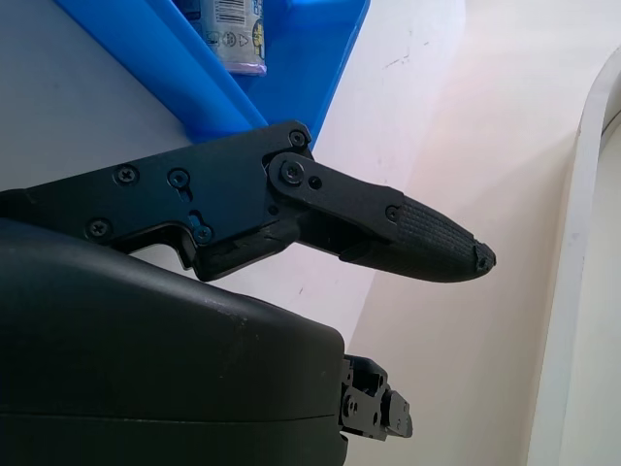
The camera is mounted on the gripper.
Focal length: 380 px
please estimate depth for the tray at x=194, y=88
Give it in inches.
8.1 inches.
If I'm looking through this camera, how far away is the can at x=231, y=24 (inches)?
8.7 inches.
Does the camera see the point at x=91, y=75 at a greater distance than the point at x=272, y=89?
No.
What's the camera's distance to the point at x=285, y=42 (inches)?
12.1 inches.
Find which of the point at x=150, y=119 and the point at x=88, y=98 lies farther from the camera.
The point at x=150, y=119.
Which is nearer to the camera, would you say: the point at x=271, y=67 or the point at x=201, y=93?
The point at x=201, y=93.
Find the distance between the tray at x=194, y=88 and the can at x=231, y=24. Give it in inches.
1.9 inches.
